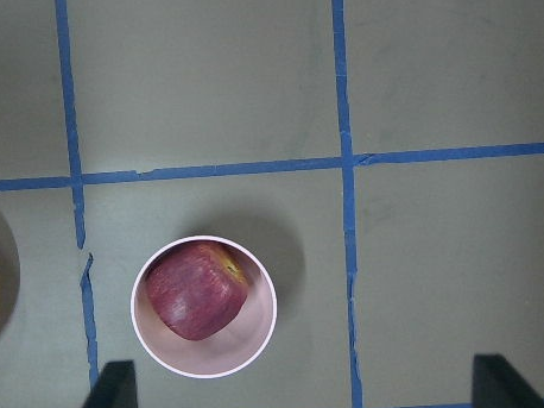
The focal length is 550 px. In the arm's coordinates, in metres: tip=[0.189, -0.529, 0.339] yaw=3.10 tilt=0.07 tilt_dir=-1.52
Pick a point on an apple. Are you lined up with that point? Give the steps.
Apple: pixel (198, 286)
Spot straight below the gripper: (280, 225)
Error right in the picture ≈ -0.069 m
Error up in the picture ≈ -0.045 m
Picture right, in the arm's axes = (cos(yaw), sin(yaw)) = (cos(3.10), sin(3.10)) = (-0.999, 0.042)
Picture up, in the arm's axes = (-sin(yaw), cos(yaw)) = (-0.042, -0.999)
Move = error right × picture right + error up × picture up = -0.069 × (-0.999, 0.042) + (-0.045) × (-0.042, -0.999) = (0.071, 0.042) m
New position = tip + move = (0.189, -0.529) + (0.071, 0.042) = (0.260, -0.487) m
Length of the move = √(0.071² + 0.042²) = 0.082 m
Lined up (within 0.02 m)? 0.082 ≥ 0.02, so no
